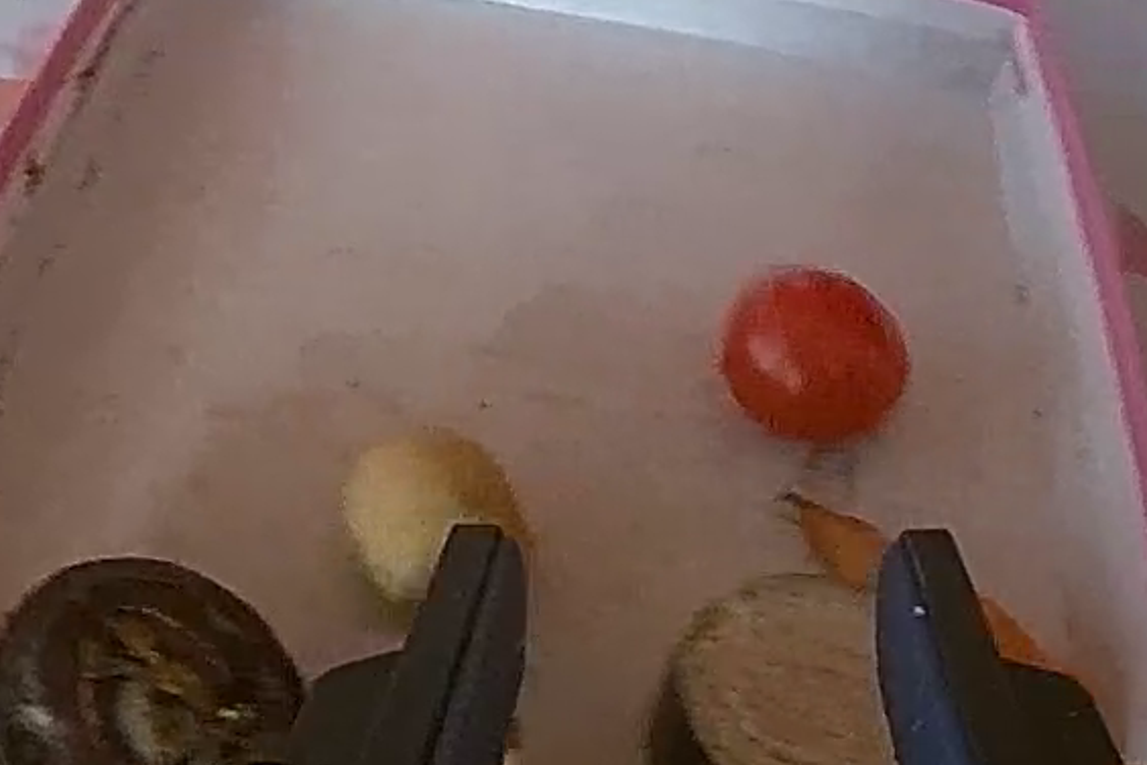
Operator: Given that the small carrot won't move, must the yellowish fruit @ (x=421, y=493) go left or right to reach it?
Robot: Right
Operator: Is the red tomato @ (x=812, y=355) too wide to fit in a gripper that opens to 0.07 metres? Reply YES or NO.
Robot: NO
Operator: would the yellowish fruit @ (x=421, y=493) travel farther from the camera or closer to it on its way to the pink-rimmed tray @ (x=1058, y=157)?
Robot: Farther
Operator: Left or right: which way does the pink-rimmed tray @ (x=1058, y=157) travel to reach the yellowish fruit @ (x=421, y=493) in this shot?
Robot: Left
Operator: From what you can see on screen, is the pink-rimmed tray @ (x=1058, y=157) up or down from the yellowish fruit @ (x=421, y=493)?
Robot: Up
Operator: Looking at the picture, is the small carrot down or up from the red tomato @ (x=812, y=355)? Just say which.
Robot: Down
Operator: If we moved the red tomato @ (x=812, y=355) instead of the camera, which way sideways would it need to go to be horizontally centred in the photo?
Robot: Left
